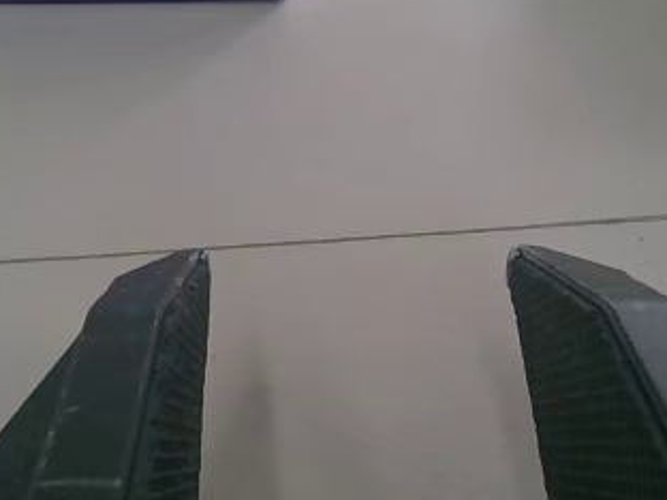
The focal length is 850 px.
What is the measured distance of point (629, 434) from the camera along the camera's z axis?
70 mm

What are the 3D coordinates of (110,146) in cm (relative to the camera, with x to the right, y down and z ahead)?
(-5.4, -2.5, 19.9)

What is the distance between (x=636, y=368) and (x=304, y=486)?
6.0 centimetres

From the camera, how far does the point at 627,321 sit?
76 millimetres

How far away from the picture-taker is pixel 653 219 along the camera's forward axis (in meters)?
0.17

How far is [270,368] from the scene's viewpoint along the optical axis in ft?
0.44

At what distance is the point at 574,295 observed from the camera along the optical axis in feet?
0.28

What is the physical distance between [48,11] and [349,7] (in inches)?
3.93

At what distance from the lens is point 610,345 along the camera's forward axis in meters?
0.07

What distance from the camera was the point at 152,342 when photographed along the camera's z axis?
74mm

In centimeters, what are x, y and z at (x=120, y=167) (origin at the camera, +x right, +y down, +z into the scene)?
(-4.8, -1.9, 18.9)

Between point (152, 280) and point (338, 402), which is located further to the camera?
point (338, 402)

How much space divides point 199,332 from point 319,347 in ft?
0.12

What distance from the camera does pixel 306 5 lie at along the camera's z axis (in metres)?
0.27

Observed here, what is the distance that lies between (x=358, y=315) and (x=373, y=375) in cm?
1.5

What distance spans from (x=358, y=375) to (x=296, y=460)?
0.74 inches

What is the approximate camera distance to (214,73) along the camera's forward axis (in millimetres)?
235

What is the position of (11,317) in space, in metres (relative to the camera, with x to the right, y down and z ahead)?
(-0.057, 0.012, 0.147)

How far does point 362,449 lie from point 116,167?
0.10 m
